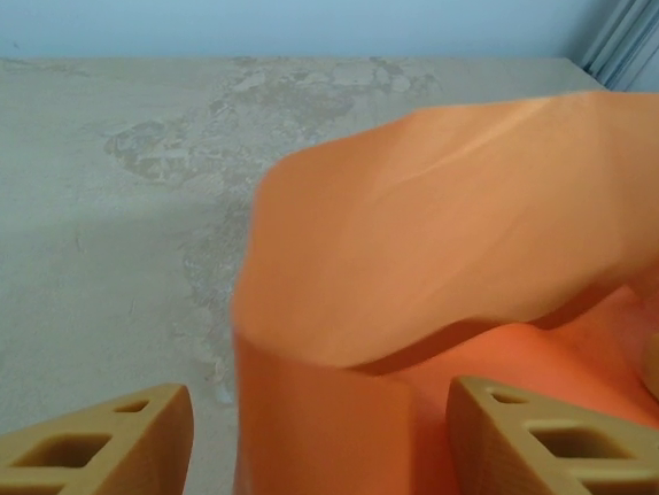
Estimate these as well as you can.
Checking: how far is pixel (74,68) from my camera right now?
41 cm
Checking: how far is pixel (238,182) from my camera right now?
36 cm
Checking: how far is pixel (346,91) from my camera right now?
48 cm
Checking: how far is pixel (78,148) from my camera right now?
34 cm
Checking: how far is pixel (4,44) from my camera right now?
43 cm
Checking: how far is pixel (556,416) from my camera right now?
7 cm
